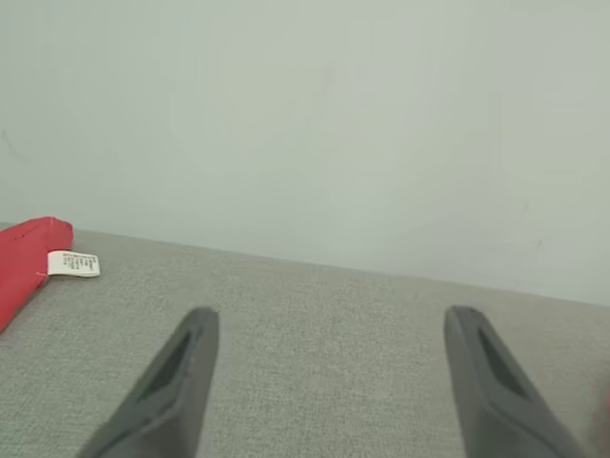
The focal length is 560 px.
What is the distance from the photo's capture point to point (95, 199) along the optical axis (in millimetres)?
646

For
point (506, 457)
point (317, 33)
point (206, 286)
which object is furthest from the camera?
point (317, 33)

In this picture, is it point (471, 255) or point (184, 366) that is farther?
point (471, 255)

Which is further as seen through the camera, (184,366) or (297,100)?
(297,100)

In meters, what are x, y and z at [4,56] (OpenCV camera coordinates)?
(-0.308, -0.174, 0.603)

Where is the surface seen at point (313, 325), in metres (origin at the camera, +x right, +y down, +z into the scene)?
(0.006, 0.064, 0.367)

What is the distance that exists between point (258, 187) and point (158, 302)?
0.28 meters

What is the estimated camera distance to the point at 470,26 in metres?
0.57

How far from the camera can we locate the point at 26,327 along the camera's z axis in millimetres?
332

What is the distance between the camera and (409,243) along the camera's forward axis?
2.118 feet

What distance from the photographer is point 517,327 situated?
0.41 metres

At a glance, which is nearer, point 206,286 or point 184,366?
point 184,366

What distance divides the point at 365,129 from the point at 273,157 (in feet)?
0.34

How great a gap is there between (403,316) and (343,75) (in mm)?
293

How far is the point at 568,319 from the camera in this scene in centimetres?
44.2

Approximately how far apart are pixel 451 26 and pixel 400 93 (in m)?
0.08

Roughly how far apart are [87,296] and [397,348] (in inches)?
8.19

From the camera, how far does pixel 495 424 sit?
0.255 ft

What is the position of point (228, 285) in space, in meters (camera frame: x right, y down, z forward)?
(-0.056, 0.042, 0.413)

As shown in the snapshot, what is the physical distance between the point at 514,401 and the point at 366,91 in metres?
0.54

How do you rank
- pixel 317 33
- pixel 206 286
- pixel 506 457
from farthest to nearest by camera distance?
pixel 317 33, pixel 206 286, pixel 506 457

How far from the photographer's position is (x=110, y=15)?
586 mm

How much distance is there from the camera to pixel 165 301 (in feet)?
1.24
